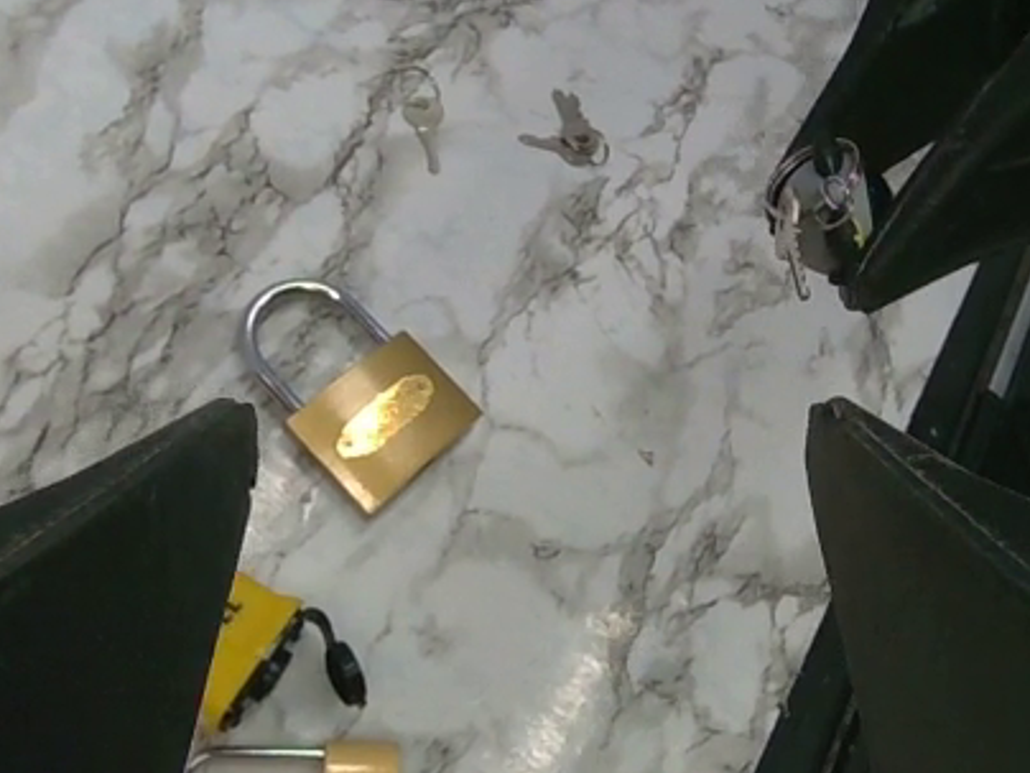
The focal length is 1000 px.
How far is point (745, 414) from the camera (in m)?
0.49
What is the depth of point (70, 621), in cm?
9.6
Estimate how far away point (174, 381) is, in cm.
39.4
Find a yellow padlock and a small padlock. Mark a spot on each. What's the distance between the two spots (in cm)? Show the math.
Yellow padlock: at (263, 623), depth ≈ 34.0 cm
Small padlock: at (393, 412), depth ≈ 40.6 cm
Difference in the image plane ≈ 7.3 cm
Depth difference = 40.6 - 34.0 = 6.6 cm
Straight-line distance = √(difference in the image plane² + depth difference²) = √(7.3² + 6.6²) = 9.8 cm
